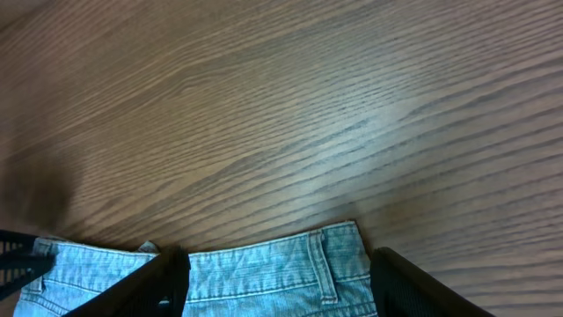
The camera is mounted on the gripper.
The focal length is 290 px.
### How distant is the surface at x=62, y=110 from the surface at x=347, y=163?
About 0.332 m.

### depth from camera for the surface at x=142, y=144
It's about 0.294 m away.

### If I drew a straight line from the surface at x=142, y=144 to the surface at x=511, y=165, how long would it be?
It's about 0.317 m.

### How far from the surface at x=334, y=238 is the surface at x=312, y=297?
It's about 0.048 m.

### What's the camera depth reading for the surface at x=62, y=110?
I'd estimate 0.332 m.

### Is the surface at x=334, y=238 nearer than 0.4 m to the camera or not?
yes

### Camera distance of the surface at x=511, y=165?
Close to 0.195 m.

### Taking 0.1 m as the threshold, is the surface at x=312, y=297 beyond it from the camera?
yes

